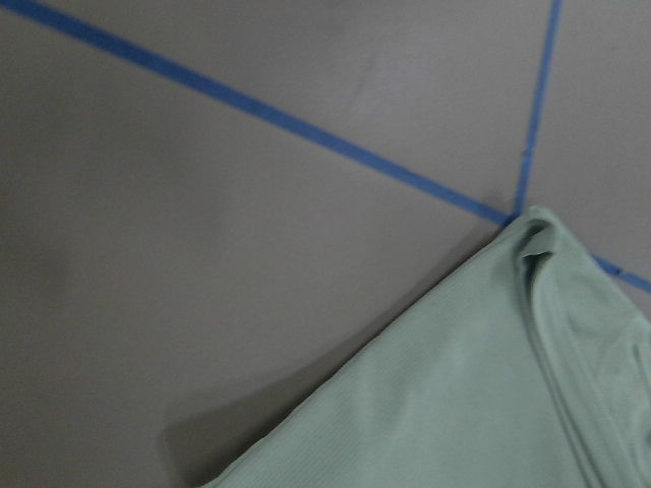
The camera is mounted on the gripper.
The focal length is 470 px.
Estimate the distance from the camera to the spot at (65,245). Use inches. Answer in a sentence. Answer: It's roughly 8.5 inches from the lens.
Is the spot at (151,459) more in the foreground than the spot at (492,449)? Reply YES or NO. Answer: YES
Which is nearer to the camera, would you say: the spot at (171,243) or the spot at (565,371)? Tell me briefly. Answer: Should be the spot at (171,243).
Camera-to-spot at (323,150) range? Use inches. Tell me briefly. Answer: 10.4 inches, roughly.
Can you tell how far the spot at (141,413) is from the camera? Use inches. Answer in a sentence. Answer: It's about 9.0 inches away.
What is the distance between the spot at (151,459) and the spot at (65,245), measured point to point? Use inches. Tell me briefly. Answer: Just about 4.3 inches.
